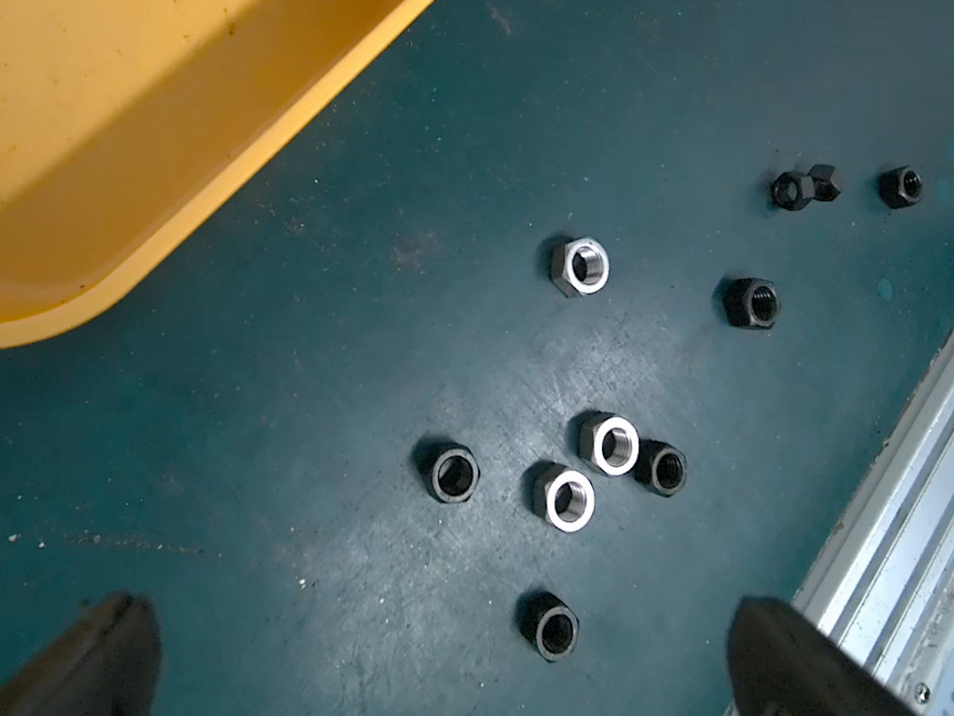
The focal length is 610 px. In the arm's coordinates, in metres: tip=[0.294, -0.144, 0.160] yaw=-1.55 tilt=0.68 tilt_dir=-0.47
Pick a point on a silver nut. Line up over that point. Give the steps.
Silver nut: at (577, 260)
Where the gripper would land: (306, 472)
Gap right in the picture ≈ 0.123 m
Gap up in the picture ≈ 0.083 m
Picture right, in the arm's axes = (cos(yaw), sin(yaw)) = (cos(-1.55), sin(-1.55)) = (0.021, -1.000)
Picture up, in the arm's axes = (-sin(yaw), cos(yaw)) = (1.000, 0.021)
Move = gap right * picture right + gap up * picture up = 0.123 * (0.021, -1.000) + 0.083 * (1.000, 0.021) = (0.086, -0.121) m
Goal = tip + move = (0.294, -0.144) + (0.086, -0.121) = (0.380, -0.265) m
Distance to move = sqrt(0.086^2 + (-0.121)^2) = 0.148 m
Lined up already (within 0.02 m)? 0.148 >= 0.02, so no
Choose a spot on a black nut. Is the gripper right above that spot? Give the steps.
Black nut: at (899, 184)
Where the gripper would land: (306, 472)
Gap right in the picture ≈ 0.333 m
Gap up in the picture ≈ 0.135 m
Picture right, in the arm's axes = (cos(yaw), sin(yaw)) = (cos(-1.55), sin(-1.55)) = (0.021, -1.000)
Picture up, in the arm's axes = (-sin(yaw), cos(yaw)) = (1.000, 0.021)
Move = gap right * picture right + gap up * picture up = 0.333 * (0.021, -1.000) + 0.135 * (1.000, 0.021) = (0.142, -0.330) m
Goal = tip + move = (0.294, -0.144) + (0.142, -0.330) = (0.436, -0.474) m
Distance to move = sqrt(0.142^2 + (-0.330)^2) = 0.359 m
Lined up (within 0.02 m)? 0.359 >= 0.02, so no
